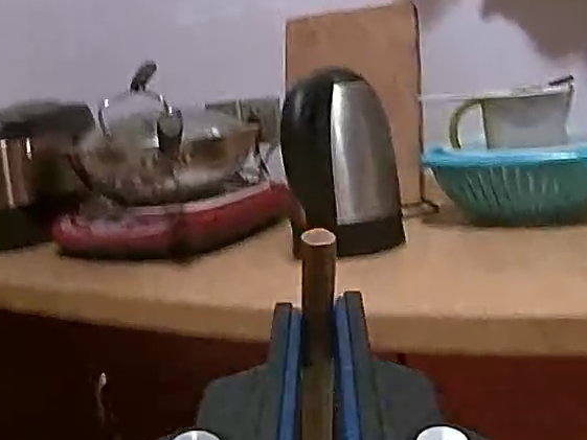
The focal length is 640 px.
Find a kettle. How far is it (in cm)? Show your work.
Position in the image: (336, 133)
Opposite edges: (286, 172), (394, 152)
Span in pixels = sqrt((394 - 286)**2 + (172 - 152)**2) = 110 px
Actual span ~ 14.0 cm
Depth = focal length * actual span / span in pixels = 640 * 14.0 / 110 = 81.5 cm
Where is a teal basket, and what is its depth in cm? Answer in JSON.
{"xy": [545, 185], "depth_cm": 79.5}
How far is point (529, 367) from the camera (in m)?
0.545
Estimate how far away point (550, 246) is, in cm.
72.7
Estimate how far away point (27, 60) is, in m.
1.505
